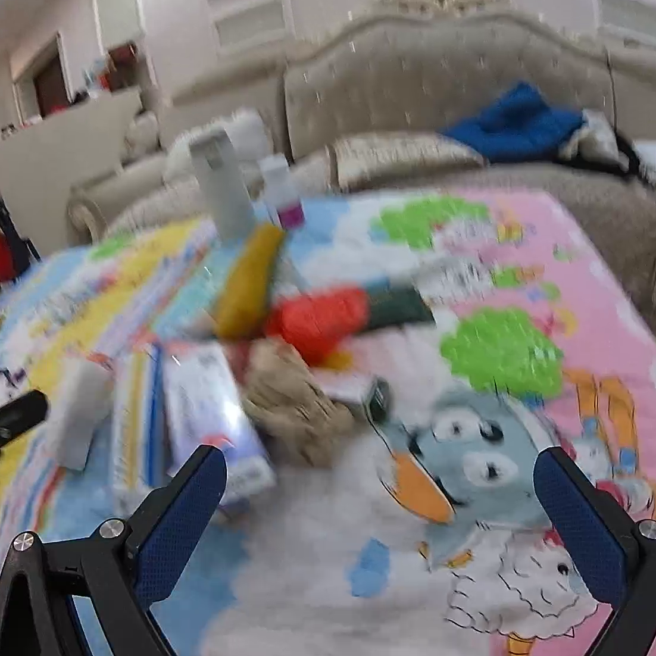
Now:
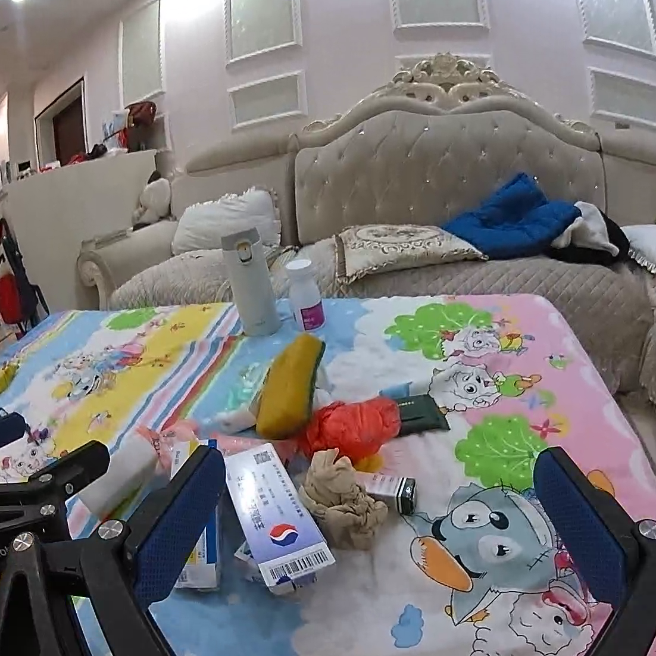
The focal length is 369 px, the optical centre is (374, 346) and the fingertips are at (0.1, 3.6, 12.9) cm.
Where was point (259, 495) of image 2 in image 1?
[196, 401]
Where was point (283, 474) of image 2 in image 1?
[227, 377]
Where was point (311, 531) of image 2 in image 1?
[249, 443]
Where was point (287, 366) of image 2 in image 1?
[245, 260]
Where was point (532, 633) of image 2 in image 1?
[528, 585]
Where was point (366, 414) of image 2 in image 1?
[330, 303]
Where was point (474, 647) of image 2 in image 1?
[451, 602]
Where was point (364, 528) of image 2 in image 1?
[320, 439]
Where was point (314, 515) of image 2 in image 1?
[255, 423]
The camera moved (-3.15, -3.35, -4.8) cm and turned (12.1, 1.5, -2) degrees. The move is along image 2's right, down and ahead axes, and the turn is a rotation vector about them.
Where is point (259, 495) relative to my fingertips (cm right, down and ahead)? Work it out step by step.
Match in image 1: (196, 401)
Lens distortion: significant, but it mostly cancels in the depth
With the camera's turn undone = (196, 401) rotated by (-12.1, -1.5, 2) degrees = (170, 479)
Shift in x = 170 - 259 = -89 px
Pixels from centre = 170 - 374 = -204 px
Depth = (focal length * move right - pixels from centre * move ahead) / shift = (369 * (-3.15) - (-204) * (-4.8)) / (-89) = (-1162.35 - 979.2) / (-89) = -2141.55 / (-89) = 24.1 cm
Right of the camera ≈ -8.2 cm
Down from the camera ≈ 10.6 cm
From the fingertips = (right, down, depth) - fingertips = (-8.2, 10.6, 24.1) - (0.1, 3.6, 12.9) = (-8.3, 7.0, 11.2) cm
Between the fingers? no
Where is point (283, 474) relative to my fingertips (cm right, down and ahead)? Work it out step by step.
Match in image 1: (227, 377)
Lens distortion: small
With the camera's turn undone = (227, 377) rotated by (-12.1, -1.5, 2) degrees = (207, 453)
Shift in x = 207 - 283 = -76 px
Pixels from centre = 207 - 374 = -167 px
Depth = (focal length * move right - pixels from centre * move ahead) / shift = (369 * (-3.15) - (-167) * (-4.8)) / (-76) = (-1162.35 - 801.6) / (-76) = -1963.95 / (-76) = 25.8 cm
Right of the camera ≈ -6.8 cm
Down from the camera ≈ 9.5 cm
From the fingertips = (right, down, depth) - fingertips = (-6.8, 9.5, 25.8) - (0.1, 3.6, 12.9) = (-6.9, 5.9, 12.9) cm
Between the fingers? no
